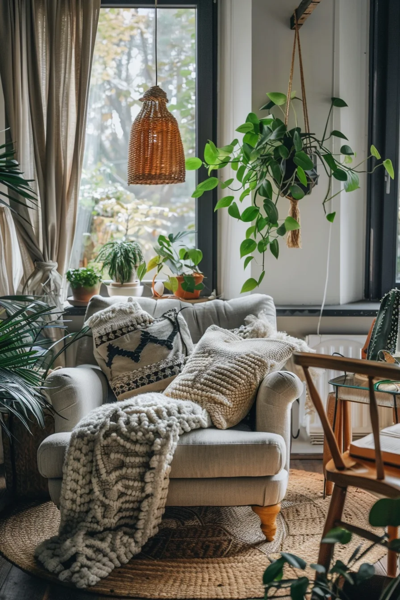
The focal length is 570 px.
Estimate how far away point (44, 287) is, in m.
3.00
